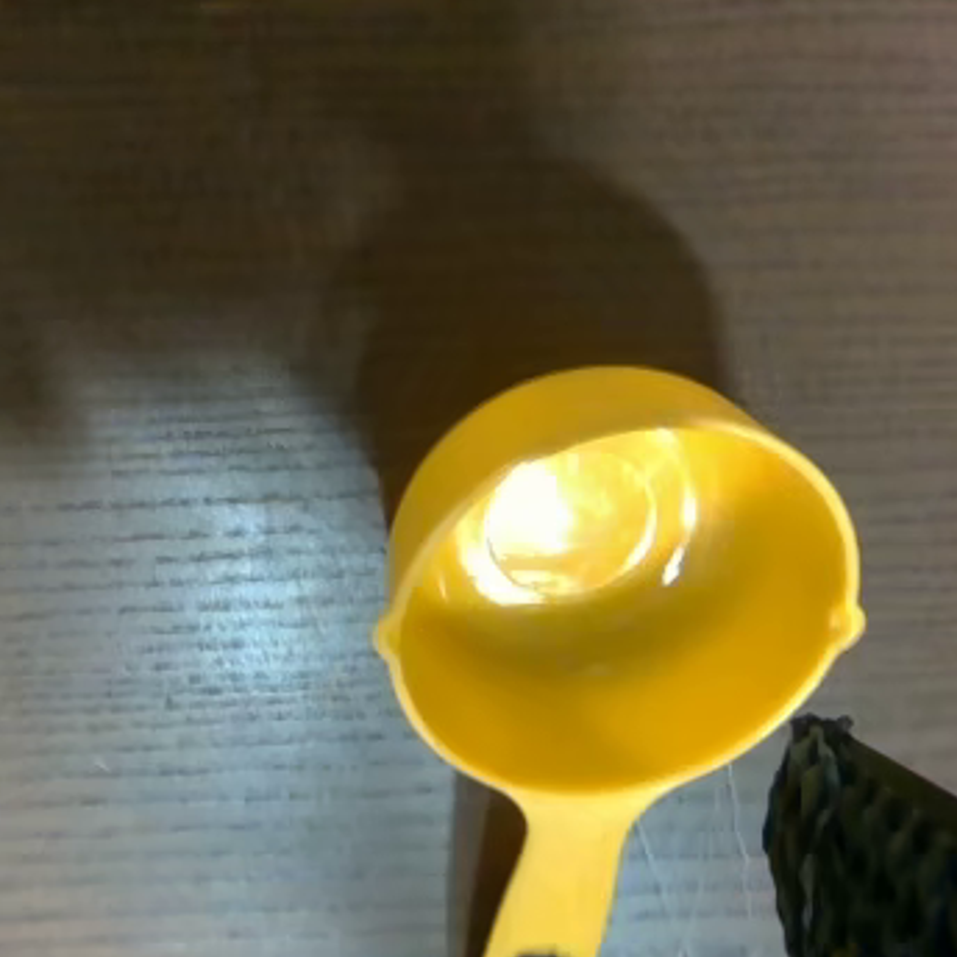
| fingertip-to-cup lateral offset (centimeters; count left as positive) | -4.1 |
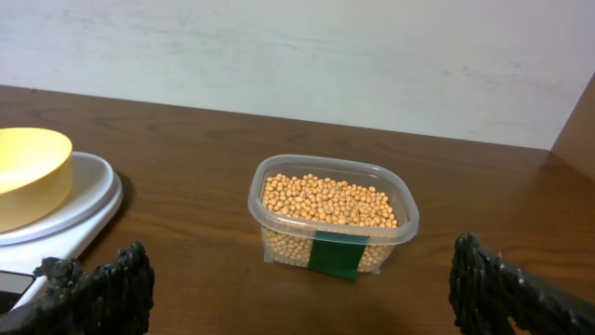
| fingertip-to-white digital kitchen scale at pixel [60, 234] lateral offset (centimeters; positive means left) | 21.0 |
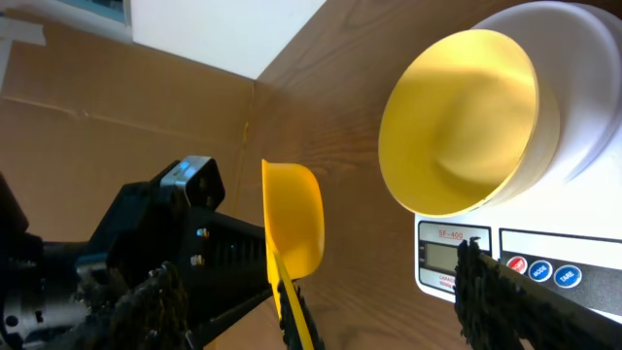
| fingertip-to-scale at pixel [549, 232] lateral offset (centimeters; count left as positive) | -14.7 |
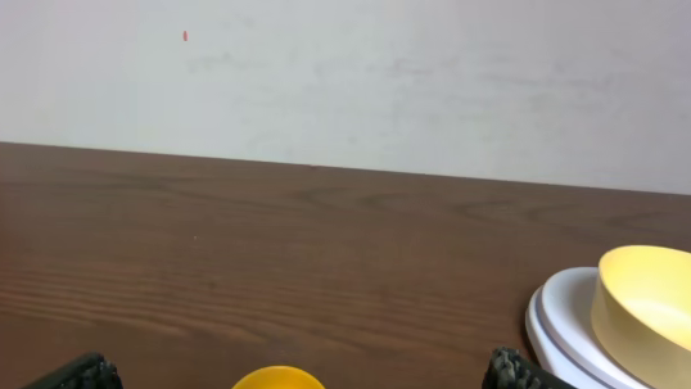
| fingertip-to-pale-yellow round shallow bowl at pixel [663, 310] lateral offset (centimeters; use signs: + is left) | -26.0 |
